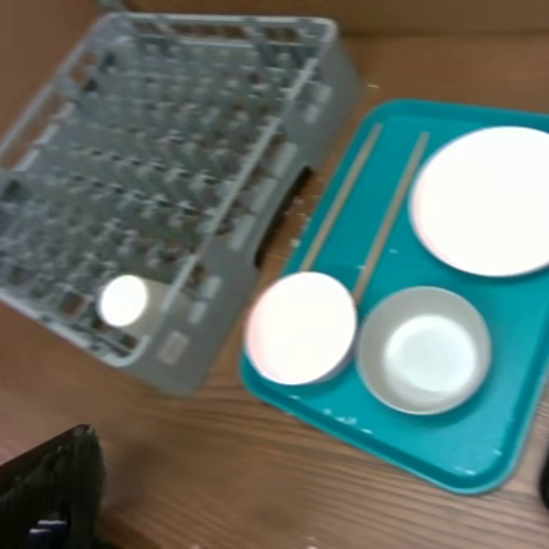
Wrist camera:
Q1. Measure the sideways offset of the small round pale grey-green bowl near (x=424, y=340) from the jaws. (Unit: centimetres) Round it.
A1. right by 9 cm

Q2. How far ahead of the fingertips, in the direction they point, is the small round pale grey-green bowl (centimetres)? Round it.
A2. 35 cm

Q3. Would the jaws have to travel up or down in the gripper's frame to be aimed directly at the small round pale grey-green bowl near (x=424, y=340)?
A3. down

